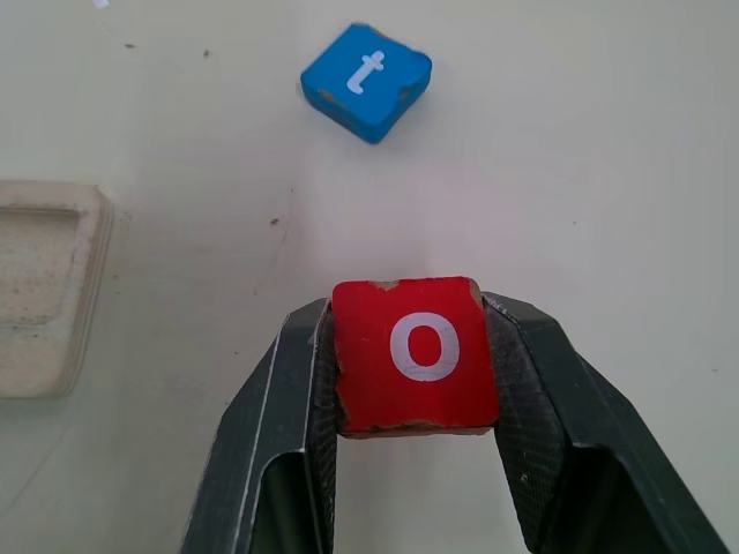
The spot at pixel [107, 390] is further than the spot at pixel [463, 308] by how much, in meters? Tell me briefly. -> 0.026 metres behind.
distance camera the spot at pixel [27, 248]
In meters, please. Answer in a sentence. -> It's roughly 0.127 metres from the lens.
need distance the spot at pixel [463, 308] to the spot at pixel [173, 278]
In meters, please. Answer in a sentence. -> I'd say 0.083 metres.
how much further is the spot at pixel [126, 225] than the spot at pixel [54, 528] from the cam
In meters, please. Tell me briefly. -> Roughly 0.023 metres.
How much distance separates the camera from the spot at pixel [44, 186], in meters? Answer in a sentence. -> The camera is 0.132 metres from the spot at pixel [44, 186].
